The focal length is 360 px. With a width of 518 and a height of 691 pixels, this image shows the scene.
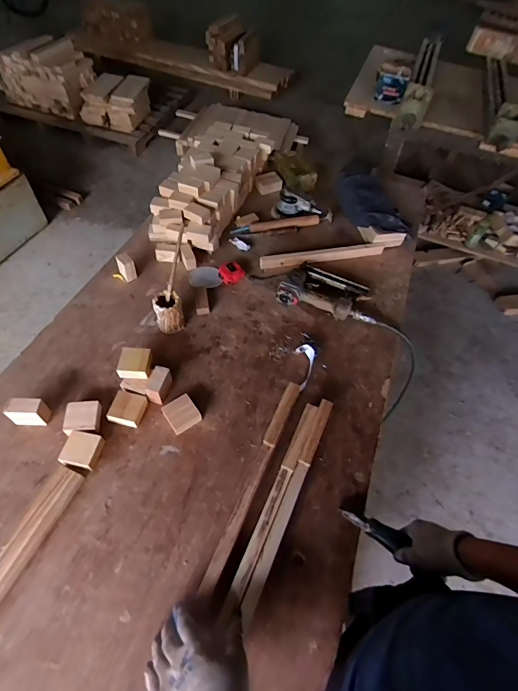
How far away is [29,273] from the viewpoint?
1853 millimetres

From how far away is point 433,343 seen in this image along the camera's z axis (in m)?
1.65

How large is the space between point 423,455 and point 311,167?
1180 mm

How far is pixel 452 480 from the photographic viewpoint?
4.586 ft

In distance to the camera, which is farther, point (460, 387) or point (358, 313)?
point (460, 387)

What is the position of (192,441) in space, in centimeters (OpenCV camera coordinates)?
(-13.8, 19.9, 74.7)

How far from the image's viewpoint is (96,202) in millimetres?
2158

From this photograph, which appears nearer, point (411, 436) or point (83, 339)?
point (83, 339)

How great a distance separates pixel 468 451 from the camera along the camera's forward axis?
1.46 m

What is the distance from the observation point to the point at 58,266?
74.49 inches

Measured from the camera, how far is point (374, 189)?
3.765 feet

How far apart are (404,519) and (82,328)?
4.158 feet

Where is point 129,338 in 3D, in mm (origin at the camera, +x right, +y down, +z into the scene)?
(-312, -18, 865)

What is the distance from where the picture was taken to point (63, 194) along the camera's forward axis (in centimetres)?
211.8

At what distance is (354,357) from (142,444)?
1.706ft

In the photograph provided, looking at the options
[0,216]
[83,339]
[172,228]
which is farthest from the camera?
[0,216]

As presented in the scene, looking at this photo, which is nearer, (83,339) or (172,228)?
(83,339)

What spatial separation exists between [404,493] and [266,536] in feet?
3.13

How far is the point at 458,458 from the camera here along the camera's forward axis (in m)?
1.44

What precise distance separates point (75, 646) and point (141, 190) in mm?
2216

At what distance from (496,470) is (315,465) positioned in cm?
109.9

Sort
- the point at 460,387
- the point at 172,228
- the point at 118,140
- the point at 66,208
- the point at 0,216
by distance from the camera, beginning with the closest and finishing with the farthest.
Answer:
the point at 172,228
the point at 460,387
the point at 0,216
the point at 66,208
the point at 118,140

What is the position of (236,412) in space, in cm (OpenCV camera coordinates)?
(-5.0, 14.7, 78.9)
